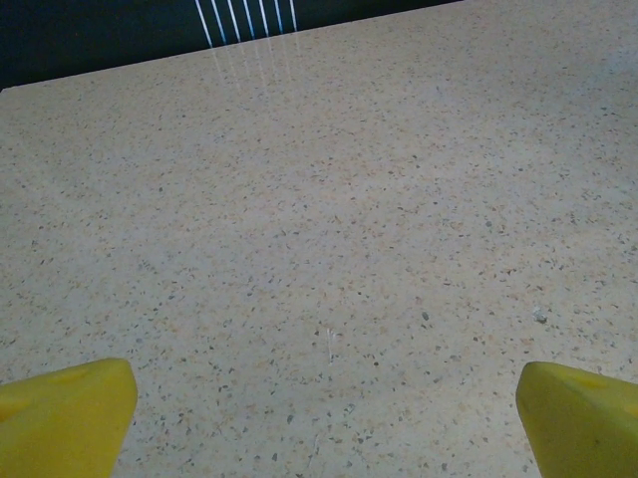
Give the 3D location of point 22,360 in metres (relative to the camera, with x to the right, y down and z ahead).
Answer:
(-0.185, 0.077, 0.240)

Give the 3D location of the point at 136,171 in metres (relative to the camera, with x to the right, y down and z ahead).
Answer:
(-0.163, -0.060, 0.344)

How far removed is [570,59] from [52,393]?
47.3 cm

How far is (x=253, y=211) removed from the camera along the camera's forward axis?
0.297 meters

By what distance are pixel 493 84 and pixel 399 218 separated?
19.3cm

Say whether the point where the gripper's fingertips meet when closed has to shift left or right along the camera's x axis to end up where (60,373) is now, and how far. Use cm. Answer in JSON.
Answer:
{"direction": "left", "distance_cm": 5.6}

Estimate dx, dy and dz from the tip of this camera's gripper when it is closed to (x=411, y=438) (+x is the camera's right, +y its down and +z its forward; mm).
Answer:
(44, 64, 96)

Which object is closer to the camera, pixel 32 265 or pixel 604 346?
pixel 604 346

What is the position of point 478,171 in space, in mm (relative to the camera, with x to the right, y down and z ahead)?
(123, -51, 296)

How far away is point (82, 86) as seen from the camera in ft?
1.503

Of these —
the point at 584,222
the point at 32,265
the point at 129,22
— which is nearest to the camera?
the point at 584,222

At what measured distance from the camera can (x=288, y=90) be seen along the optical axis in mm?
399

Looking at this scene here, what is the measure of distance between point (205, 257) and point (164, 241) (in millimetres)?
39

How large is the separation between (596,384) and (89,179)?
38.4 cm

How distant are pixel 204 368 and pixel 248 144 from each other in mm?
203

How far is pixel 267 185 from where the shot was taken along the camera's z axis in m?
0.313

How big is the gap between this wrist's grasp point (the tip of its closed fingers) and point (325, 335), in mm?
137

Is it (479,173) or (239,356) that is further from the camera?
(479,173)

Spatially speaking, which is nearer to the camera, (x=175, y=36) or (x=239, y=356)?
(x=239, y=356)

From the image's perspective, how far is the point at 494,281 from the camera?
237 mm

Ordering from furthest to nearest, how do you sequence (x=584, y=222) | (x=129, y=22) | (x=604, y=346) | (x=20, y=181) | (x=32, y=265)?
(x=129, y=22)
(x=20, y=181)
(x=32, y=265)
(x=584, y=222)
(x=604, y=346)

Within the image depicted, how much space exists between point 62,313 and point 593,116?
0.435m

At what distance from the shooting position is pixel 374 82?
390 mm

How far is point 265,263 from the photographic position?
0.870ft

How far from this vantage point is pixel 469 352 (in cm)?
21.2

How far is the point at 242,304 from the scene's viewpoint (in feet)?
0.810

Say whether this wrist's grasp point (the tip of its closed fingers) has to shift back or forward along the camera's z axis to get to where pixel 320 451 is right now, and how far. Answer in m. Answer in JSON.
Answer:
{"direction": "forward", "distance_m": 0.097}
